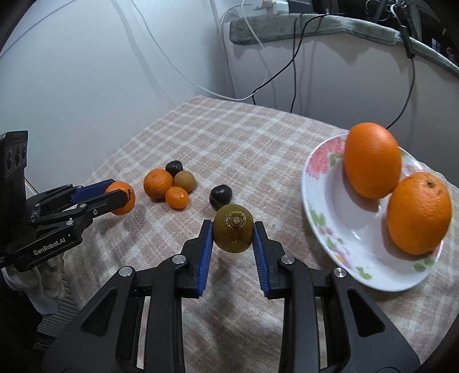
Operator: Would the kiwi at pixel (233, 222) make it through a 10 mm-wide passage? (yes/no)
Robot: no
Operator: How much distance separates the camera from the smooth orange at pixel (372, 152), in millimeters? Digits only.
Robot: 116
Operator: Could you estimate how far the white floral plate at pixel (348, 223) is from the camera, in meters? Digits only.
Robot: 0.136
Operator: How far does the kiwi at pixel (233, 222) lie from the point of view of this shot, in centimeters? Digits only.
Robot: 10.8
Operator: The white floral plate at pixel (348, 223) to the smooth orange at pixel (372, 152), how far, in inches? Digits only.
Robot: 2.7
